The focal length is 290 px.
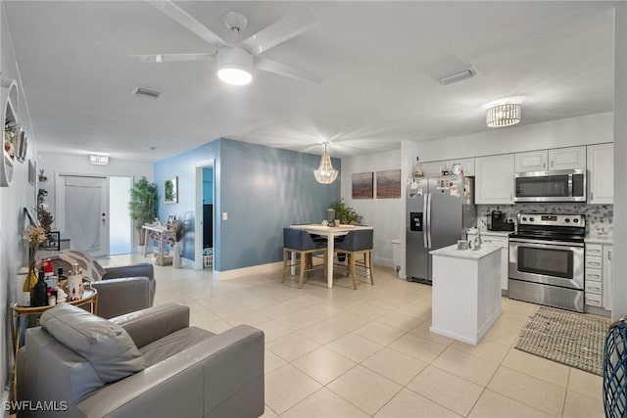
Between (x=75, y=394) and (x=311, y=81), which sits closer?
(x=75, y=394)

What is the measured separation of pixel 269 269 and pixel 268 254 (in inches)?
12.1

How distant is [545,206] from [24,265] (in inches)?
248

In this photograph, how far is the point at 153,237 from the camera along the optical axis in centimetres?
714

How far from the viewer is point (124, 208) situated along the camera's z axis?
24.9 ft

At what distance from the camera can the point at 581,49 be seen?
216 centimetres

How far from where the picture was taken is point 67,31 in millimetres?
1929

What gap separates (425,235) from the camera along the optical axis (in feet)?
15.5

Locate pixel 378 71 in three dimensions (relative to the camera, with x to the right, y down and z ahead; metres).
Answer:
(0.57, -1.20, 2.53)

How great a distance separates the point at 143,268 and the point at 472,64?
12.9 ft

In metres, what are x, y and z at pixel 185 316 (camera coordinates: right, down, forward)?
(-0.93, 0.79, 2.11)

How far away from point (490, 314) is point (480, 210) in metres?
2.18

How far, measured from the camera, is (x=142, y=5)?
168 cm

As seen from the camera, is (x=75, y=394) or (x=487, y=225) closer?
(x=75, y=394)

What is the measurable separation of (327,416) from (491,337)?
2.00 metres

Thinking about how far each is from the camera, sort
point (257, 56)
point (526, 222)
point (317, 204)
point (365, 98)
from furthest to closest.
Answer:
point (317, 204) → point (526, 222) → point (365, 98) → point (257, 56)

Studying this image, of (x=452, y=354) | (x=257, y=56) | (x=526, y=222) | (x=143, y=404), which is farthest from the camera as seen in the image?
(x=526, y=222)

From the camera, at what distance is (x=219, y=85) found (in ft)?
9.22

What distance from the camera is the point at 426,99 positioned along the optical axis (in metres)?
3.16

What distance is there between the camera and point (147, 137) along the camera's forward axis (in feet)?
16.1

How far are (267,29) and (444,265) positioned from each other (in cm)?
260

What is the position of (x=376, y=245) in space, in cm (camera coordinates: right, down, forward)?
(142, 81, 647)

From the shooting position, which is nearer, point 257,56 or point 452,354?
point 257,56
